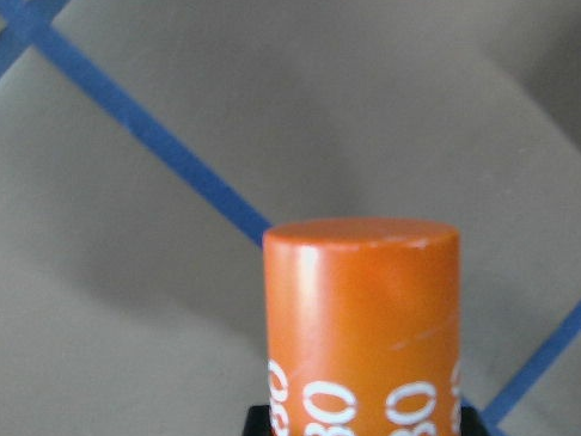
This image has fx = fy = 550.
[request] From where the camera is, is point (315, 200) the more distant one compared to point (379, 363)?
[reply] Yes
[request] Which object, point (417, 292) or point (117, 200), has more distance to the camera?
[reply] Point (117, 200)
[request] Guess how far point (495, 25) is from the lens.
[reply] Approximately 217 mm
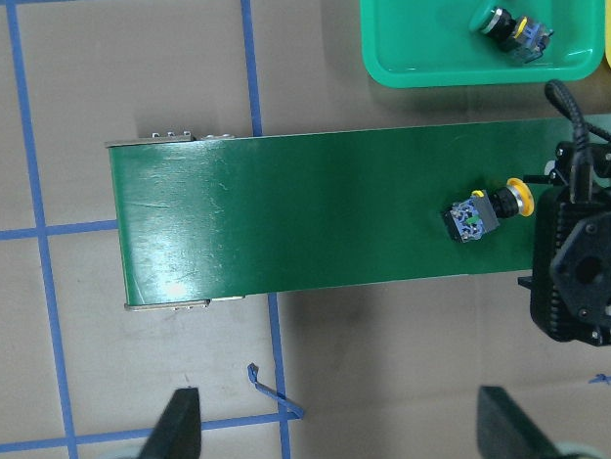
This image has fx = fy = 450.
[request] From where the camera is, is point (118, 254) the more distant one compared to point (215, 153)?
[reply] Yes
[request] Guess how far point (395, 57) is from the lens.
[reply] Approximately 494 mm
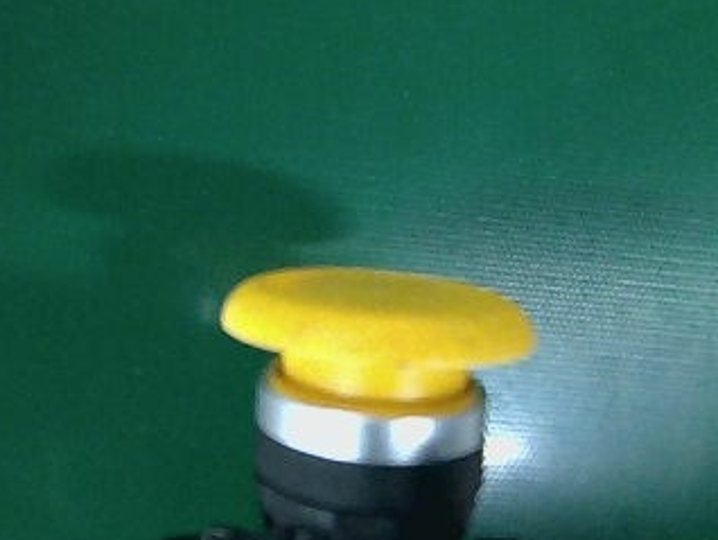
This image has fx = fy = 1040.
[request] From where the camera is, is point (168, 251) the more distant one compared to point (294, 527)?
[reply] Yes
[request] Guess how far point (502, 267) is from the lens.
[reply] Approximately 173 mm
